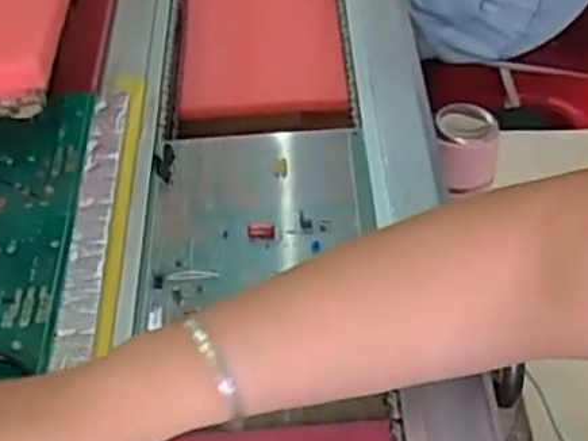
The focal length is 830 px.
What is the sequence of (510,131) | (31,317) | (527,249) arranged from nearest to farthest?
1. (527,249)
2. (31,317)
3. (510,131)

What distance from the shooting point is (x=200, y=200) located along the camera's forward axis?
54.1cm

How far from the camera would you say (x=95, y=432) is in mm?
338

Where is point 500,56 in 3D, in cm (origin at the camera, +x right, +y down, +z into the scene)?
(26.8, -21.2, 108.8)

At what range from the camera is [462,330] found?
362mm

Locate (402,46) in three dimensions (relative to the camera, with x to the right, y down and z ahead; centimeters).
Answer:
(8.3, -13.3, 64.6)

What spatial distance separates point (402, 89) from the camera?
1.936 feet

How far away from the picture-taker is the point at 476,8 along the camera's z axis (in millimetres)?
1022

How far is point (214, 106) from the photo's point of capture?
0.939 meters

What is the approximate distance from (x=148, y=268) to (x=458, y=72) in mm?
729

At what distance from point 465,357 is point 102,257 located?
22.7 centimetres

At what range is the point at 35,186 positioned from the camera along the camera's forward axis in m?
0.538

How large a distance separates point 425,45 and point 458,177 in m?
0.429

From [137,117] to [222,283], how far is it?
16.0cm

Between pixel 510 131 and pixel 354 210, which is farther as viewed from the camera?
pixel 510 131

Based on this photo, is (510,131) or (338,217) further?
(510,131)

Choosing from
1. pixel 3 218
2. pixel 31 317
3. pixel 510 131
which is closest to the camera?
pixel 31 317

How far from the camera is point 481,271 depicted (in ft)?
1.162

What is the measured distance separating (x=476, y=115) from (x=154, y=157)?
0.903 ft

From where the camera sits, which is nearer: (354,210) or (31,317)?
(31,317)

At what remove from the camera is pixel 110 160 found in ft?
1.807

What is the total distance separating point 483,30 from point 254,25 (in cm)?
29.9

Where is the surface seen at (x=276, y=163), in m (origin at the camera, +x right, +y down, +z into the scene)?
(-0.012, -0.039, 0.570)
